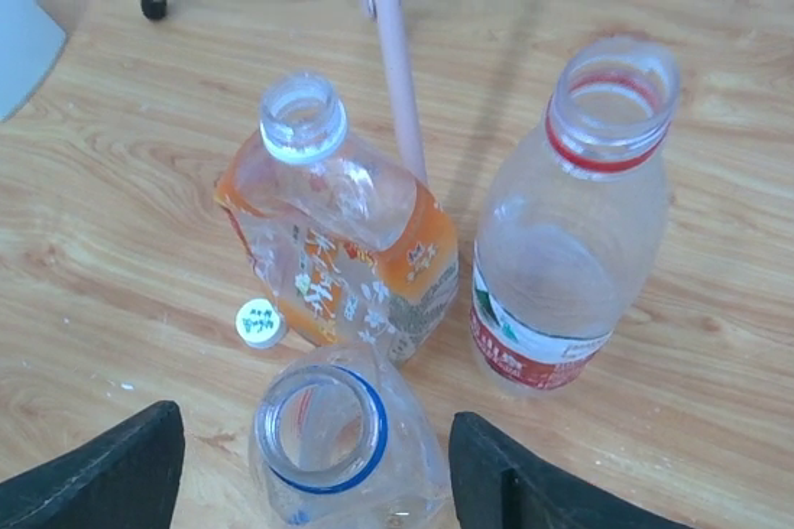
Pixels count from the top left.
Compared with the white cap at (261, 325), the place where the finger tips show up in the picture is lower.
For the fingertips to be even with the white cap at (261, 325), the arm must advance 17 cm.
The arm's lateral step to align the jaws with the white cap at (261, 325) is 4 cm to the left.
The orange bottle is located 11 cm from the end effector's fingertips.
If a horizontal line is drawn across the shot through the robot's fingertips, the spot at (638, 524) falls below it.
